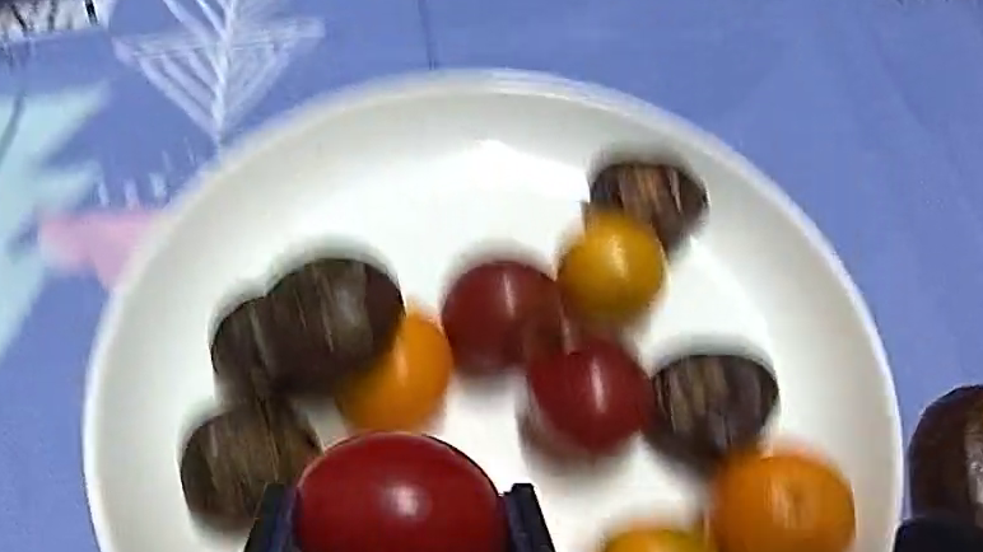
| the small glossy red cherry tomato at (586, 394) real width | 4 cm |
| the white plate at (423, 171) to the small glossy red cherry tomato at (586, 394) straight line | 12 cm |
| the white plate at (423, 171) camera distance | 29 cm |
